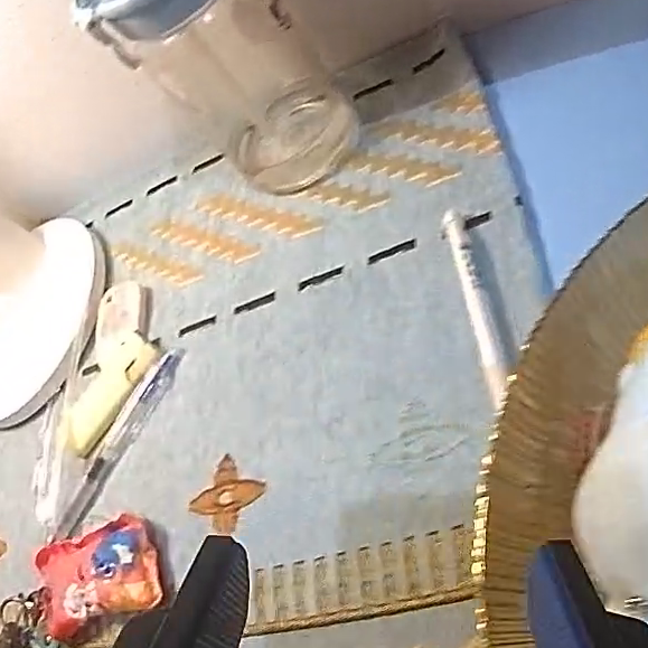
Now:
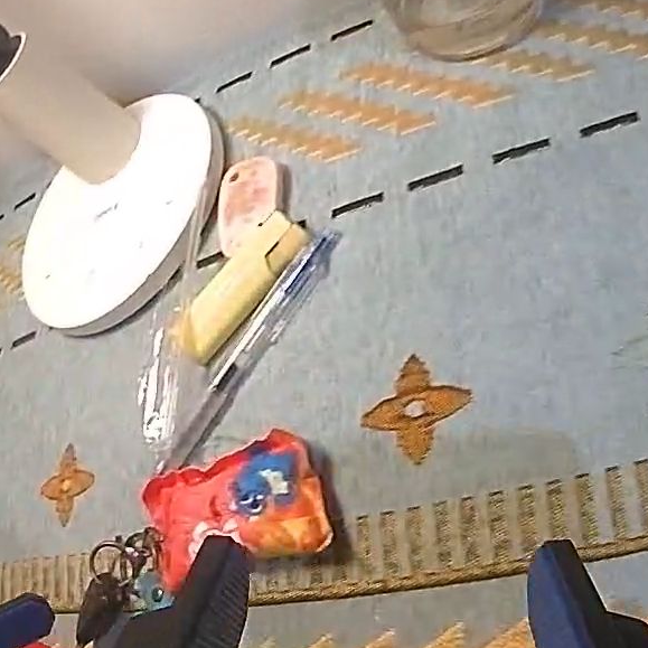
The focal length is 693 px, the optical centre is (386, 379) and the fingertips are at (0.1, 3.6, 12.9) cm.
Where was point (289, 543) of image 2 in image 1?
[130, 602]
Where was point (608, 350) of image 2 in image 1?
[368, 451]
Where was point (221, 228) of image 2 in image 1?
[97, 343]
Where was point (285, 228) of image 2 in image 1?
[141, 348]
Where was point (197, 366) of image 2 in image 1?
[79, 458]
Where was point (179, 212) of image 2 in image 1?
[71, 324]
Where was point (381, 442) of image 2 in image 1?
[201, 524]
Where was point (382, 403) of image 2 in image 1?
[203, 492]
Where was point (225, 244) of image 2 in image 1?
[100, 357]
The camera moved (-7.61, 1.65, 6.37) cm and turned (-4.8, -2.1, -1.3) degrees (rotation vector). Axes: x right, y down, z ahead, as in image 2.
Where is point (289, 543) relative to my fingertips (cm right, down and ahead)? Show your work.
Match in image 1: (130, 602)
Lens distortion: too large to triangulate
Depth ≈ 24.6 cm
Right of the camera ≈ -3.5 cm
Down from the camera ≈ 6.0 cm
Offset = (right, down, depth) − fingertips = (-3.5, 6.0, 24.6) − (0.1, 3.6, 12.9) = (-3.6, 2.4, 11.7) cm
Between the fingers? no
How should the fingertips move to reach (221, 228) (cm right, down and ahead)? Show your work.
Match in image 1: (97, 343)
Lens distortion: too large to triangulate
Depth ≈ 32.7 cm
Right of the camera ≈ -8.1 cm
Down from the camera ≈ -7.4 cm
Offset = (right, down, depth) − fingertips = (-8.1, -7.4, 32.7) − (0.1, 3.6, 12.9) = (-8.2, -11.0, 19.8) cm
Between the fingers? no
